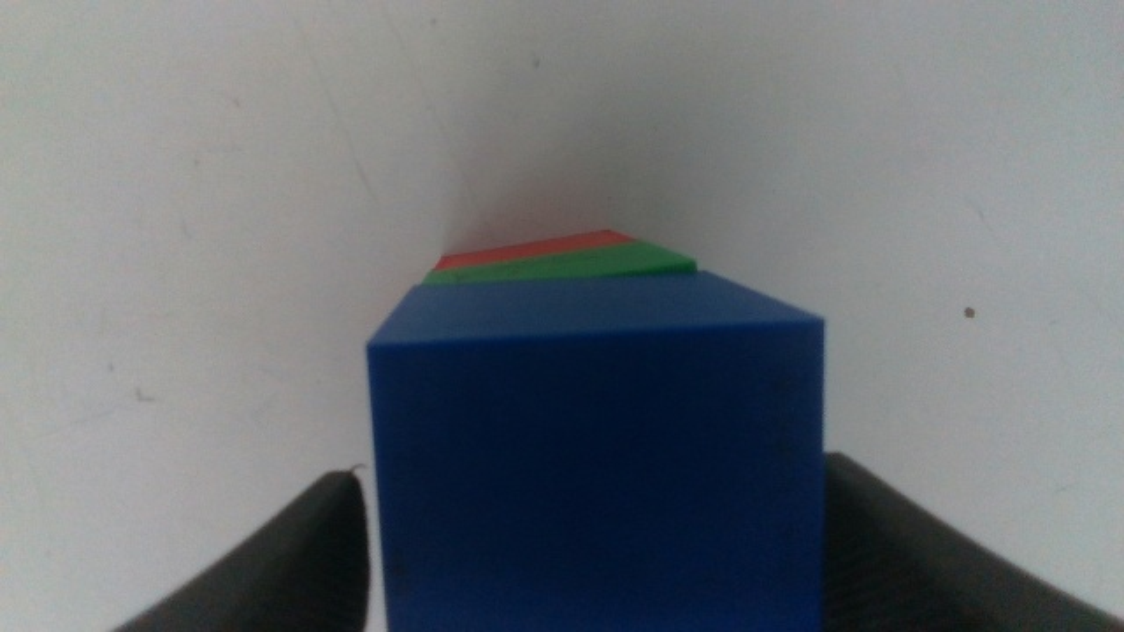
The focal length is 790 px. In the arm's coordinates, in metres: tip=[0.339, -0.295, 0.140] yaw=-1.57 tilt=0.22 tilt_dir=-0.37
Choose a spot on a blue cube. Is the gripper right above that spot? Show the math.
Blue cube: at (598, 459)
Where the gripper would land: (595, 510)
Offset right in the image ≈ -0.003 m
Offset up in the image ≈ 0.019 m
Image right, in the arm's axes = (cos(yaw), sin(yaw)) = (cos(-1.57), sin(-1.57)) = (0.001, -1.000)
Image up, in the arm's axes = (-sin(yaw), cos(yaw)) = (1.000, 0.001)
Move = offset right * image right + offset up * image up = -0.003 * (0.001, -1.000) + 0.019 * (1.000, 0.001) = (0.019, 0.003) m
Goal = tip + move = (0.339, -0.295) + (0.019, 0.003) = (0.358, -0.292) m
Length of the move = sqrt(0.019^2 + 0.003^2) = 0.019 m
Lined up (within 0.02 m)? 0.019 < 0.02, so yes
